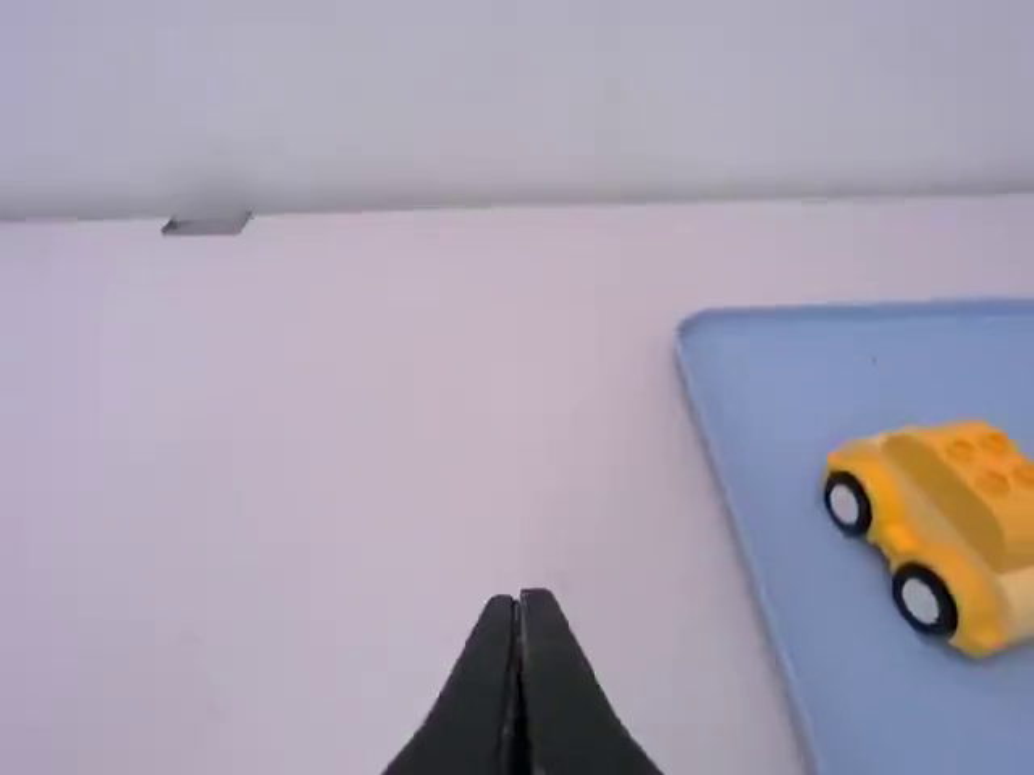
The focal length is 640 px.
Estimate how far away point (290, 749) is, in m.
0.23
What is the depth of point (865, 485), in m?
0.27
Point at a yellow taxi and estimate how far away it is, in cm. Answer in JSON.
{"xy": [952, 523], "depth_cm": 24.2}
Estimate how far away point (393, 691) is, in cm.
24.2
